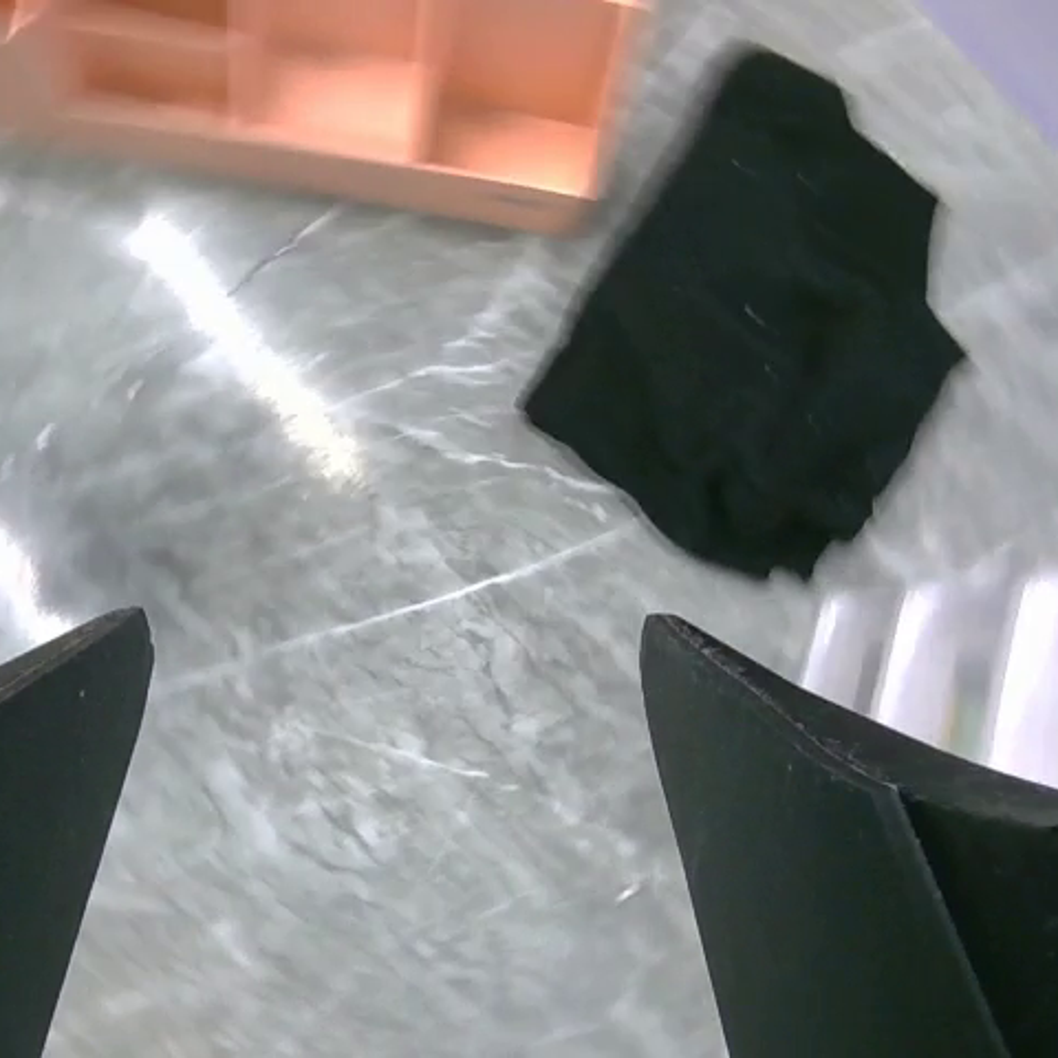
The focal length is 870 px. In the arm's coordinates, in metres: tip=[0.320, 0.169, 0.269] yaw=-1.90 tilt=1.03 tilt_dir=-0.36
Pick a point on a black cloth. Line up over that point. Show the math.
Black cloth: at (759, 397)
Where the gripper would land: (396, 647)
Error right in the image ≈ 0.165 m
Error up in the image ≈ 0.111 m
Image right, in the arm's axes = (cos(yaw), sin(yaw)) = (cos(-1.90), sin(-1.90)) = (-0.323, -0.946)
Image up, in the arm's axes = (-sin(yaw), cos(yaw)) = (0.946, -0.323)
Move = error right · image right + error up · image up = 0.165 · (-0.323, -0.946) + 0.111 · (0.946, -0.323) = (0.052, -0.192) m
New position = tip + move = (0.320, 0.169) + (0.052, -0.192) = (0.372, -0.023) m
Length of the move = √(0.052² + (-0.192)²) = 0.199 m
Lined up before moving (within 0.02 m)? 0.199 ≥ 0.02, so no
